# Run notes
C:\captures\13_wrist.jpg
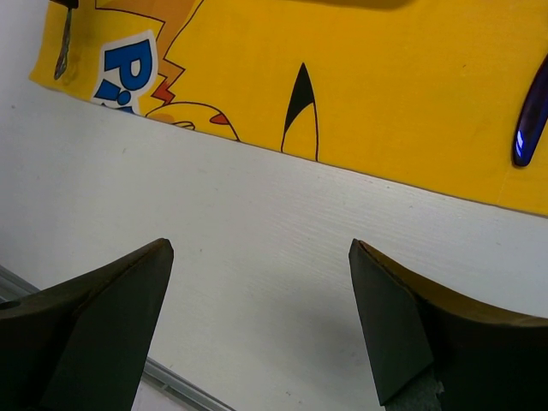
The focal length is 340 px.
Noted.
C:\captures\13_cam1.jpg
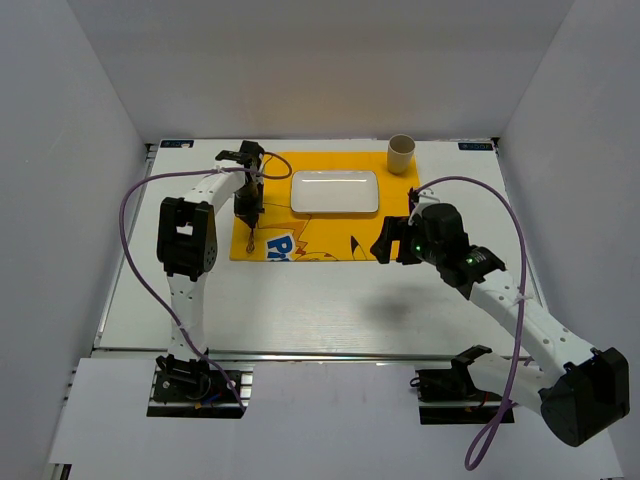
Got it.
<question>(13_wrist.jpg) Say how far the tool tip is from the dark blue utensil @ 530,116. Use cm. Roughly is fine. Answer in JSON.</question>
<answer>{"answer_cm": 22}</answer>
